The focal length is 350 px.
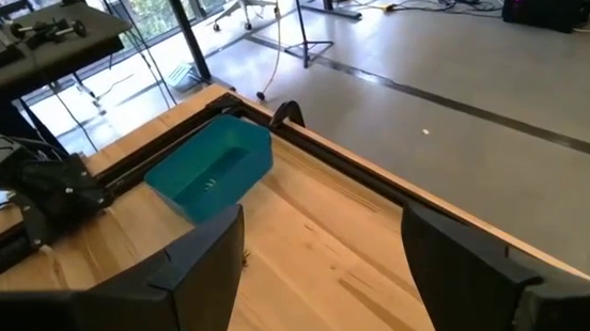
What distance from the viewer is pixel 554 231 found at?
52.47 inches

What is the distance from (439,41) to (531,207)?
1583 mm

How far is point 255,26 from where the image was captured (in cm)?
340.7

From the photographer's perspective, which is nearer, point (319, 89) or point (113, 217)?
point (113, 217)

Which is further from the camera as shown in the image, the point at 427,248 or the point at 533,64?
the point at 533,64

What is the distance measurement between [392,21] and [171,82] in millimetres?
1930

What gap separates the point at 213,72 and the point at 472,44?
2012 millimetres

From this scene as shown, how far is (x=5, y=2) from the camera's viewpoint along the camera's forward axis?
2561 millimetres

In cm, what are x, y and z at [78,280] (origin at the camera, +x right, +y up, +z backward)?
(-31.7, -16.8, -50.6)

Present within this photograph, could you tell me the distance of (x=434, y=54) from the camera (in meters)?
2.431

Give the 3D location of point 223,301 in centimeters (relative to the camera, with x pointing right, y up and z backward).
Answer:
(-1.7, -3.3, -8.5)

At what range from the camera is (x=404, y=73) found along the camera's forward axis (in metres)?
2.338

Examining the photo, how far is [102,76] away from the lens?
315.2 cm

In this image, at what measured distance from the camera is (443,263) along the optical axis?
82 millimetres

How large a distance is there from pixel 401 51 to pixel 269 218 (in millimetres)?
2377

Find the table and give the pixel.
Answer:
(321, 261)

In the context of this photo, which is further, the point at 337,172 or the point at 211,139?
the point at 211,139

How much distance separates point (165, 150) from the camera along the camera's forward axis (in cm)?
68.7
